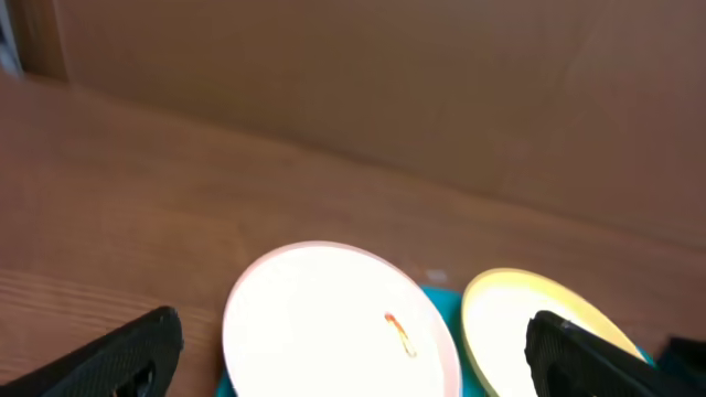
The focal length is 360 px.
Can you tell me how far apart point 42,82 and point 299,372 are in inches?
24.65

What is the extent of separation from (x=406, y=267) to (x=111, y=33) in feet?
1.874

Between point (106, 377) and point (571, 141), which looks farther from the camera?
point (571, 141)

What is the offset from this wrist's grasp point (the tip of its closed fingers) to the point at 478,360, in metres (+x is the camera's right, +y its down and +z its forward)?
(0.100, 0.095, 0.192)

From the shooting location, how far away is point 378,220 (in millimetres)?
489

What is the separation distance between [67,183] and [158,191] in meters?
0.086

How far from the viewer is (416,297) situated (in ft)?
1.086

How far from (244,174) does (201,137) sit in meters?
0.121

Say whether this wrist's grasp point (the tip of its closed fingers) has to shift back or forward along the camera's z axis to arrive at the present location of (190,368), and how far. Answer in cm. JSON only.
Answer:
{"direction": "forward", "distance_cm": 15.4}

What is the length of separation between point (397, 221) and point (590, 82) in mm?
374

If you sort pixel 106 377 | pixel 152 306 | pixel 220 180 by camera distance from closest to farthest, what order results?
pixel 106 377
pixel 152 306
pixel 220 180

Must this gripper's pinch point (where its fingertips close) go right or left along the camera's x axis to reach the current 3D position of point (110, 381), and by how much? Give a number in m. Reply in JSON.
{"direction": "left", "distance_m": 0.047}

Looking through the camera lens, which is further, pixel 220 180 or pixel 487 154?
pixel 487 154

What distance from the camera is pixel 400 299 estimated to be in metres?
0.333

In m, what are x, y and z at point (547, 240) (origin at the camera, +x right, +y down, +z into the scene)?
(0.311, 0.066, 0.574)

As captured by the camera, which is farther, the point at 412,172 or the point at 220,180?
the point at 412,172

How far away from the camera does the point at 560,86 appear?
1.812 feet

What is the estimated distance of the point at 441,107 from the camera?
577 mm

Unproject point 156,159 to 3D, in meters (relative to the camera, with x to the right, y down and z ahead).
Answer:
(-0.258, -0.052, 0.462)

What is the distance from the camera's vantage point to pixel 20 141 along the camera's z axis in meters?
0.414

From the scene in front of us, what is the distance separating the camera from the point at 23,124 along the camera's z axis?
0.447m

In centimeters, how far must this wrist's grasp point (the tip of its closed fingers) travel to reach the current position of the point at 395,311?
24.4

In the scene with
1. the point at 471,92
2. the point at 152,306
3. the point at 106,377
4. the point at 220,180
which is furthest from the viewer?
the point at 471,92

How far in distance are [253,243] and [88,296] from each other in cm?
14.7

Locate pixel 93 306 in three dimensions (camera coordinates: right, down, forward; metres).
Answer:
(-0.198, 0.080, 0.268)

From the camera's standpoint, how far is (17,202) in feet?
1.096

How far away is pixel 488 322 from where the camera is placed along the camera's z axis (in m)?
0.347
